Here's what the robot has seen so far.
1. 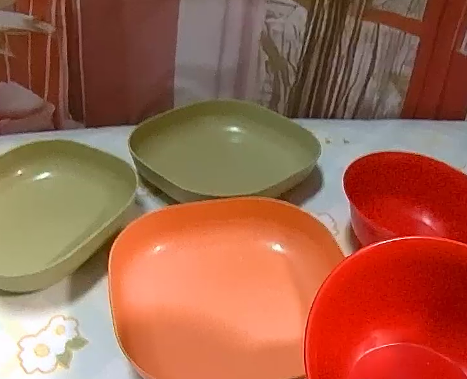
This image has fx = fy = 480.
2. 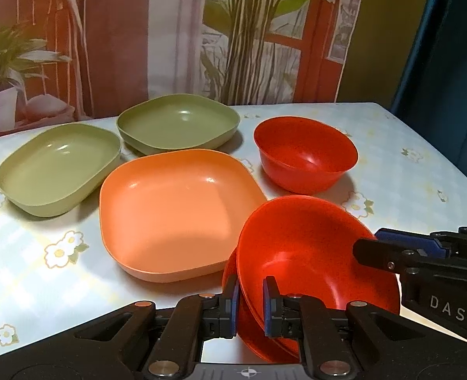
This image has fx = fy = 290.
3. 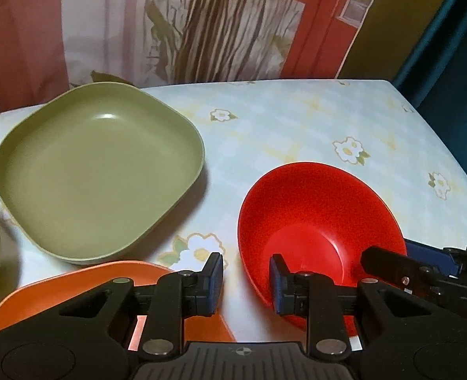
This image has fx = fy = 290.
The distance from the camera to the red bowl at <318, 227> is 21 cm.
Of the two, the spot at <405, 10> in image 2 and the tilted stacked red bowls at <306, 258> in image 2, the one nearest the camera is the tilted stacked red bowls at <306, 258> in image 2.
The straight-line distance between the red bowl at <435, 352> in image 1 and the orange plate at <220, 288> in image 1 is 15 cm.
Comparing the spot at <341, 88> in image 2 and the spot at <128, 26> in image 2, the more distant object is the spot at <341, 88> in image 2.
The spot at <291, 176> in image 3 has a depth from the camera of 19 cm.
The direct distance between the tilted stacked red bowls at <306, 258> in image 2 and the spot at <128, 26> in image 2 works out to 45 cm.
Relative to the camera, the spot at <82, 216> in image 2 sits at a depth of 26 cm.
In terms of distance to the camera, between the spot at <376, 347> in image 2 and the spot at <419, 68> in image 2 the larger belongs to the spot at <419, 68> in image 2.
